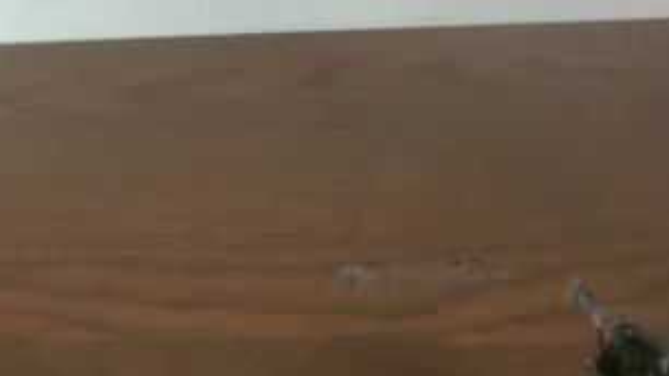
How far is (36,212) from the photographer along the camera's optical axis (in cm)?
40.3

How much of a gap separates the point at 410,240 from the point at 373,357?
0.274 feet

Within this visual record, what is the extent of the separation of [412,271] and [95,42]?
0.379 meters

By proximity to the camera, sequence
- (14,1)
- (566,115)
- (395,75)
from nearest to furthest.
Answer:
(566,115), (395,75), (14,1)

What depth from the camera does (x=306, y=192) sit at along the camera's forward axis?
1.387 feet

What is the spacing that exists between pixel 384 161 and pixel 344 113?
6.5 centimetres

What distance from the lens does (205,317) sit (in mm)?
339

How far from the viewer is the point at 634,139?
0.470 meters

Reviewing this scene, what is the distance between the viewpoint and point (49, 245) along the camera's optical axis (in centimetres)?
37.9

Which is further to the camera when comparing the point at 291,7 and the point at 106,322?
the point at 291,7

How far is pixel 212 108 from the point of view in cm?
50.3

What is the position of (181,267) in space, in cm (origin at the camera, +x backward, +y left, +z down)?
(-36.6, 8.0, 4.1)

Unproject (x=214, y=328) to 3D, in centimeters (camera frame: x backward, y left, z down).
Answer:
(-33.3, 5.7, 6.6)

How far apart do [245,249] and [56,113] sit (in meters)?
0.217

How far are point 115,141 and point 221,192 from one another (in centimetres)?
9.7

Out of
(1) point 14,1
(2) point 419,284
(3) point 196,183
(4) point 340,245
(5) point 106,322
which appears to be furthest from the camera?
(1) point 14,1

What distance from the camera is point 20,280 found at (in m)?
0.355

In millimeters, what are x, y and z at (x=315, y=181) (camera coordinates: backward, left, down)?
(-432, 13, -4)

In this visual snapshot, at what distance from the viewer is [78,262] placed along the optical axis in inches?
14.47

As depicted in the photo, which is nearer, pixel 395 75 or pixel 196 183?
pixel 196 183

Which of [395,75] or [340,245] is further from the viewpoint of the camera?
[395,75]

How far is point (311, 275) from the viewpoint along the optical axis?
36.4cm

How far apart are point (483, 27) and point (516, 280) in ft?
1.012
